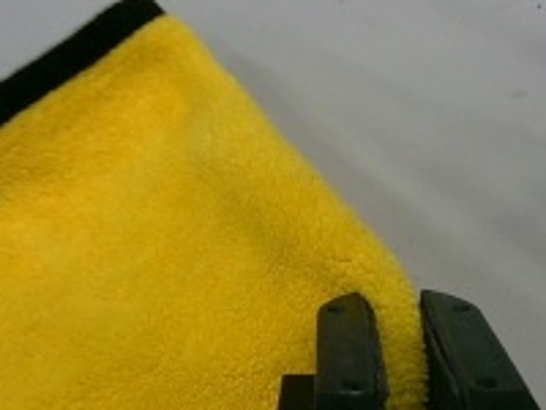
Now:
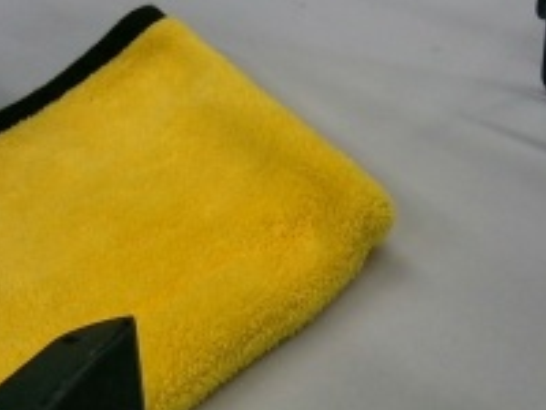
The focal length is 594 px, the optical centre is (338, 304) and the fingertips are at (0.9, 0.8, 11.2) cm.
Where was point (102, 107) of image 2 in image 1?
[71, 149]
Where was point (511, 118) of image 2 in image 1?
out of view
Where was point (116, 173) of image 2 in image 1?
[85, 267]
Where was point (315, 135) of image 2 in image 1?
[350, 219]
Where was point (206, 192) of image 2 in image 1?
[194, 307]
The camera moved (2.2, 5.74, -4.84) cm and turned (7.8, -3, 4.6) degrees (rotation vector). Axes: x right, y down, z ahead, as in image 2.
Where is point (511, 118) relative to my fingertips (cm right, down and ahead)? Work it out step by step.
Match in image 1: out of view, so can't triangulate
Estimated depth ≈ 20.8 cm
Right of the camera = (x - centre x) · depth / focal length = (511 - 338) · 20.8 / 594 = 6.1 cm
Down from the camera = (y - centre y) · depth / focal length = (118 - 304) · 20.8 / 594 = -6.5 cm
From the fingertips = (right, down, depth) - fingertips = (6.1, -6.5, 20.8) - (0.9, 0.8, 11.2) = (5.2, -7.3, 9.6) cm
Between the fingers? no
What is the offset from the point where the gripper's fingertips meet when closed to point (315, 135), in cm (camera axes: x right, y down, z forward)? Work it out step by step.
Match in image 1: (350, 219)
Lens distortion: small
Corrected for the turn = (350, 219) rotated by (-7.8, 3, -4.6) degrees = (377, 298)
Shift in y = 298 - 135 = 163 px
Pixels from centre = 298 - 304 = -6 px
Depth = (focal length · move down - pixels from centre · move ahead) / shift = (594 · 5.74 - (-6) · (-4.84)) / 163 = (3409.56 - 29.04) / 163 = 3380.52 / 163 = 20.7 cm
Right of the camera = (x - centre x) · depth / focal length = (315 - 338) · 20.7 / 594 = -0.8 cm
Down from the camera = (y - centre y) · depth / focal length = (135 - 304) · 20.7 / 594 = -5.9 cm
From the fingertips = (right, down, depth) - fingertips = (-0.8, -5.9, 20.7) - (0.9, 0.8, 11.2) = (-1.7, -6.7, 9.5) cm
Between the fingers? no
